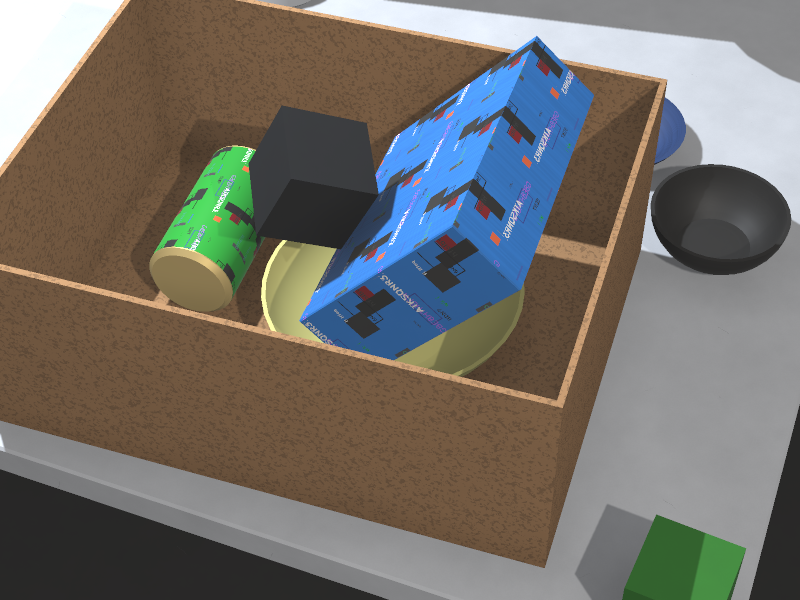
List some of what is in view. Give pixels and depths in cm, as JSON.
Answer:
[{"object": "cube", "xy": [312, 178], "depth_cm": 93.3}, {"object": "bowl", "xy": [719, 218], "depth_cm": 115.2}]

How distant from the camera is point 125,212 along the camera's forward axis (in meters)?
1.157

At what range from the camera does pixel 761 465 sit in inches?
39.36

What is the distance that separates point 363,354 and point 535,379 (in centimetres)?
23.3

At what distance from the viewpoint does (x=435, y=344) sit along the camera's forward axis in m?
1.067

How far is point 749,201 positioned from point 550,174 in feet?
0.879

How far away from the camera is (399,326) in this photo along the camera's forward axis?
92.7 cm

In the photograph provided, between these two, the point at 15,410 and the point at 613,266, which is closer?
the point at 613,266

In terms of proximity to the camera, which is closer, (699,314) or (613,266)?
(613,266)

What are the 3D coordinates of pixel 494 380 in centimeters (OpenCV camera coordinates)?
(6.8, 5.8, 104.9)

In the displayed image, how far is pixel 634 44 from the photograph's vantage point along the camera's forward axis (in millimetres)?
1306

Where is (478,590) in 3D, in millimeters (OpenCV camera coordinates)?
(50, 186, 938)

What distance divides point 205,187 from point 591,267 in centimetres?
30.0

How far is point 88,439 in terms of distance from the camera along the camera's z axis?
1014 mm

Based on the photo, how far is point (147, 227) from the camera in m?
1.157

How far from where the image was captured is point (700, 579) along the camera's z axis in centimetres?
87.5

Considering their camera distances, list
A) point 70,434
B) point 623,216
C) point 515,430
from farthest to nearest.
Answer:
point 70,434 > point 623,216 > point 515,430

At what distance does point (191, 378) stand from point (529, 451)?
21.9 centimetres
